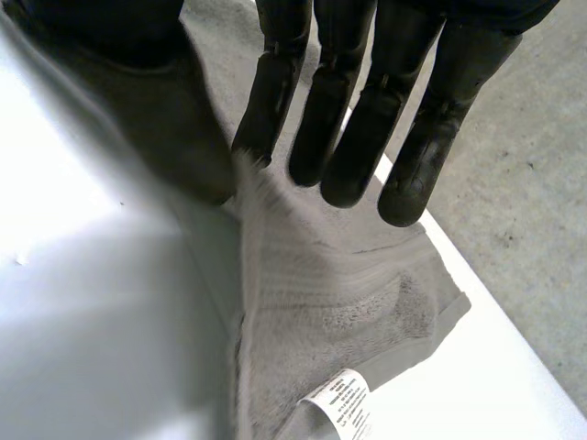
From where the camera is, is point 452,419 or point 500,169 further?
point 500,169

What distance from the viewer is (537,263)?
55.1cm

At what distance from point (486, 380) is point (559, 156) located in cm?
35.1

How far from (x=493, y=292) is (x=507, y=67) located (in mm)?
366

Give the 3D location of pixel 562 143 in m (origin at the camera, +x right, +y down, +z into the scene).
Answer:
(0.407, -0.110, 0.534)

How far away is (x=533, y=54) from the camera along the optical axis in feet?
1.83

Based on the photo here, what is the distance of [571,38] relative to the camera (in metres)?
0.53

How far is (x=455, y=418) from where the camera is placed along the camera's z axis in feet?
1.16

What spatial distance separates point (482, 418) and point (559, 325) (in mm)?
257

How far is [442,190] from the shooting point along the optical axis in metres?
0.64

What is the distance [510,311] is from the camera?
570 mm

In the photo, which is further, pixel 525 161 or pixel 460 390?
pixel 525 161

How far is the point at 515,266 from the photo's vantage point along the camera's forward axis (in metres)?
0.57

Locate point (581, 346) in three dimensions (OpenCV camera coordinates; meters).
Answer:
(0.421, 0.187, 0.518)

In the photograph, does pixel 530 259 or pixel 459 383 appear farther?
pixel 530 259

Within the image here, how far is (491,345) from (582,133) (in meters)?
0.34

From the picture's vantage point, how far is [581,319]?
51.8 centimetres

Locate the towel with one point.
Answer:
(338,322)
